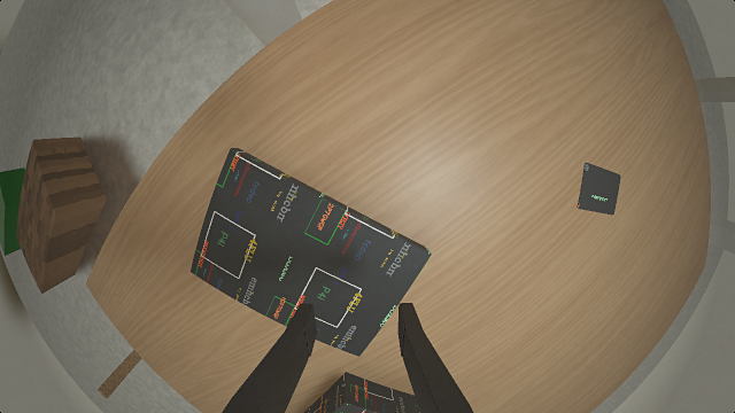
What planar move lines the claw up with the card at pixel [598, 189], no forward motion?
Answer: Correction is 28 centimeters to the right and 6 centimeters up.
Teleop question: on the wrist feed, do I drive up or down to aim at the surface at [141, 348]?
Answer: Shift down.
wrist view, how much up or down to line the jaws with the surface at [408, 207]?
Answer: Around 4 centimeters up, I think.
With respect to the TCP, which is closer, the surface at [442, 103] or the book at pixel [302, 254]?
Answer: It would be the book at pixel [302, 254].
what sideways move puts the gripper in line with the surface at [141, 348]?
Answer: From here, 34 centimeters to the left.
